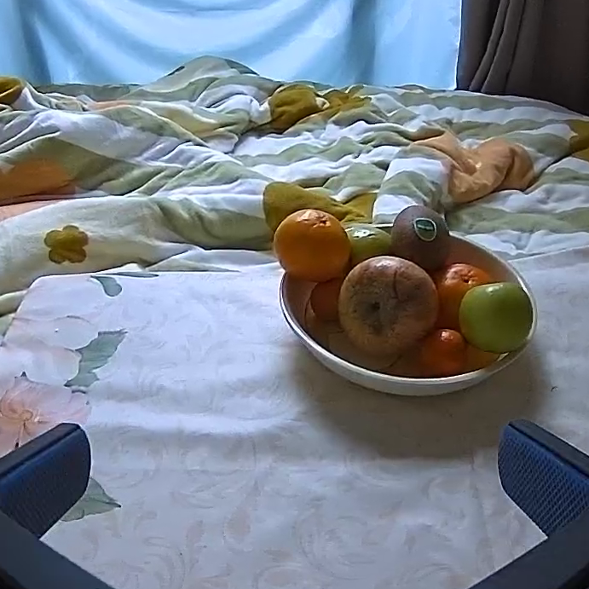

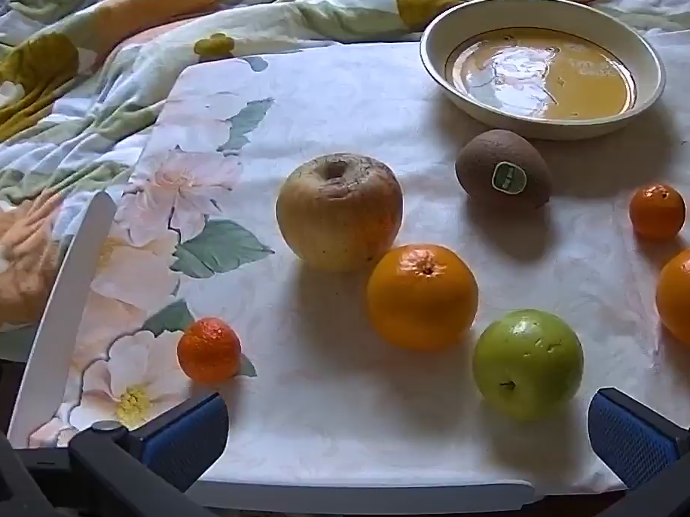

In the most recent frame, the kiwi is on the right.
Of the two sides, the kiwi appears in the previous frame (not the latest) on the right.
